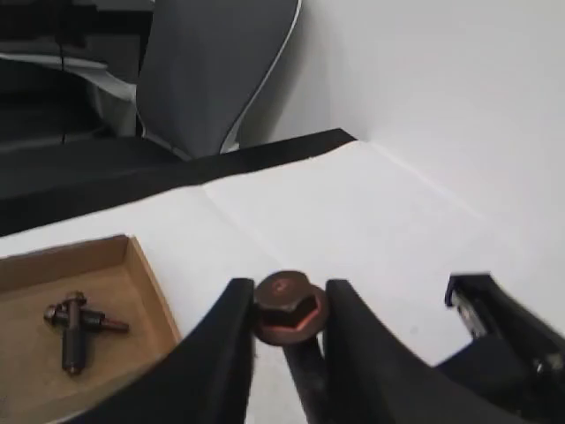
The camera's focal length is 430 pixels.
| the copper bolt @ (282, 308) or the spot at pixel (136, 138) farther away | spot at pixel (136, 138) |
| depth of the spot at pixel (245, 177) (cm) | 68.0 |
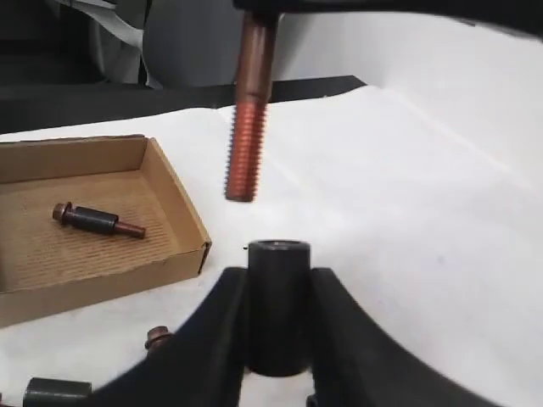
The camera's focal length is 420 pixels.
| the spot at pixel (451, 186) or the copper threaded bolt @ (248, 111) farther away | spot at pixel (451, 186) |
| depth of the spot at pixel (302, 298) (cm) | 11.0 |
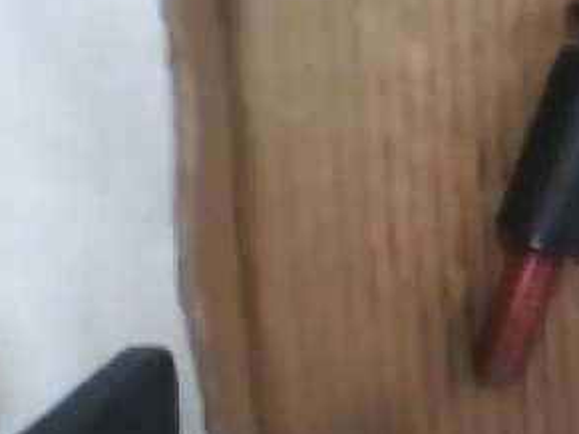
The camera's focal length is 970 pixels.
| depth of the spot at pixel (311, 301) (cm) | 17.0 |
